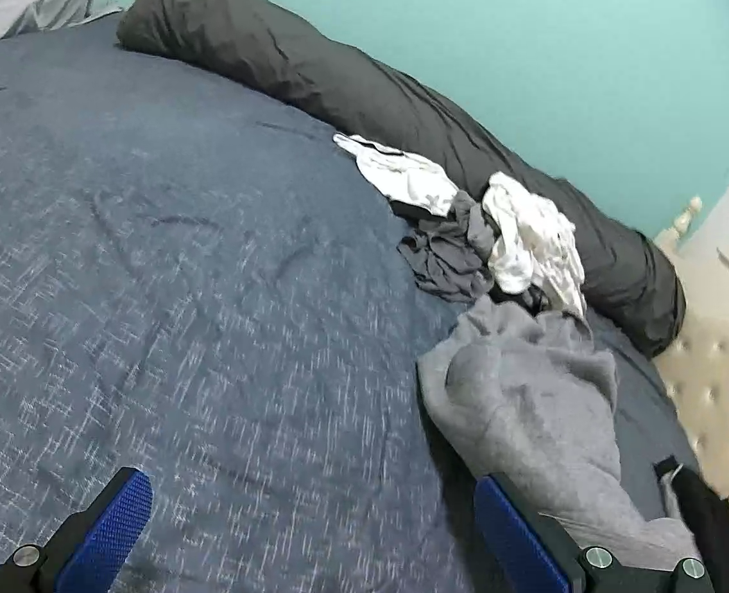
What distance separates the point at (246, 556) from the camera?
(1) 17.3 centimeters
(2) 8.3 centimeters
(3) 12.0 centimeters
Answer:
(1) 17.3 centimeters
Is the gap between the camera and the point at (541, 148) smaller than 200 centimeters?
(1) Yes
(2) No
Answer:
(1) Yes
What's the distance from my viewpoint to the point at (162, 521)?
(1) 10.5 centimeters
(2) 16.1 centimeters
(3) 6.9 centimeters
Answer:
(2) 16.1 centimeters
What is the true 3D distance from the point at (225, 84) to the point at (162, 521)?
(1) 24.0 centimeters
(2) 81.8 centimeters
(3) 13.0 centimeters
(4) 44.3 centimeters
Answer:
(2) 81.8 centimeters
Calculate the distance from the point at (235, 74) to the point at (385, 403).
(1) 77.9 centimeters
(2) 38.5 centimeters
Answer:
(1) 77.9 centimeters
I'd like the distance from the camera to the point at (385, 403).
(1) 57.0 centimeters
(2) 31.2 centimeters
Answer:
(2) 31.2 centimeters
I'm trying to figure out if the point at (235, 74) or the point at (382, 29) is closer to the camera. Which?
(1) the point at (235, 74)
(2) the point at (382, 29)
Answer:
(1) the point at (235, 74)
